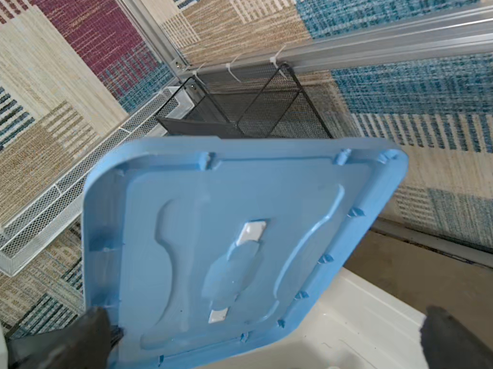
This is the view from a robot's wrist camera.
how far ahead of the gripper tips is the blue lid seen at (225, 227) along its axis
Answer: 0.136 metres in the pointing direction.
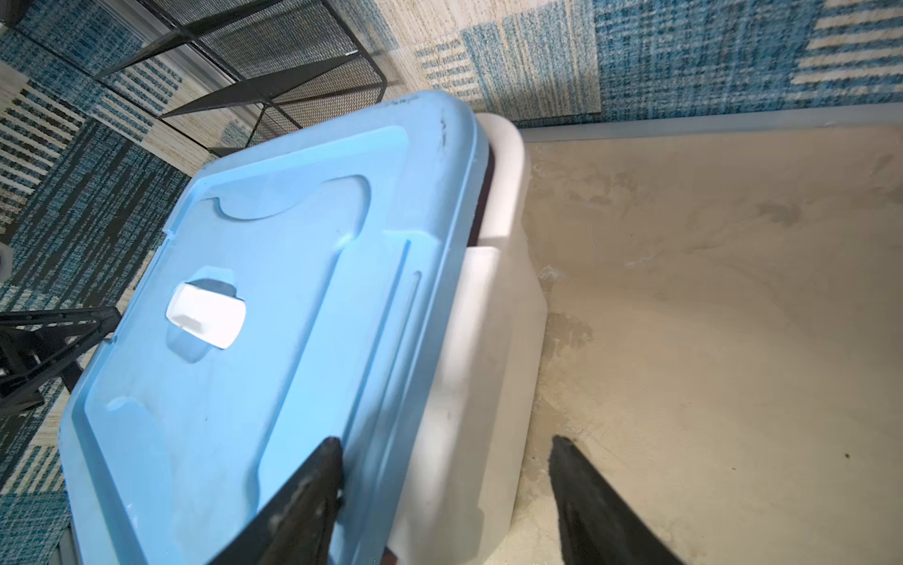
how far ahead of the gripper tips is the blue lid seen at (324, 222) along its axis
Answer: 0.093 metres in the pointing direction.
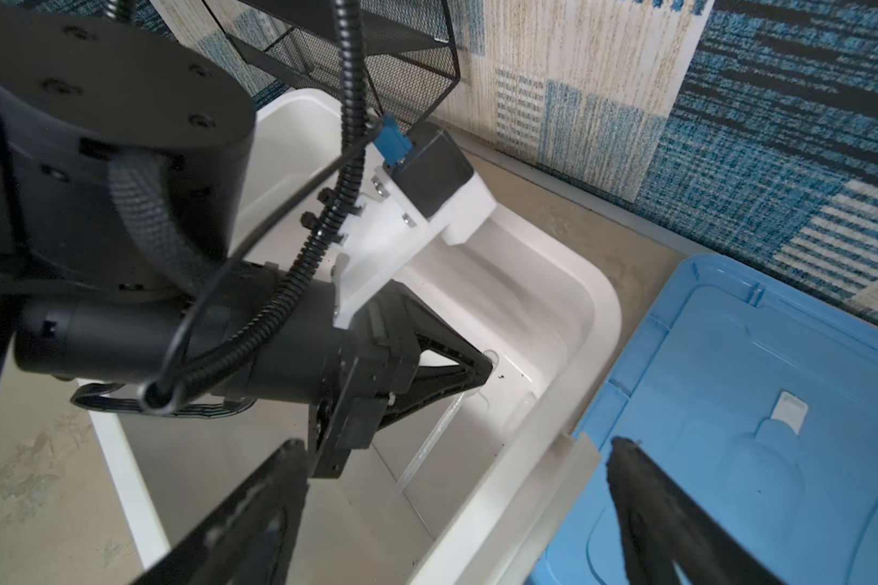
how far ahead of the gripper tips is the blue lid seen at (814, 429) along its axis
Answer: 0.134 metres in the pointing direction.
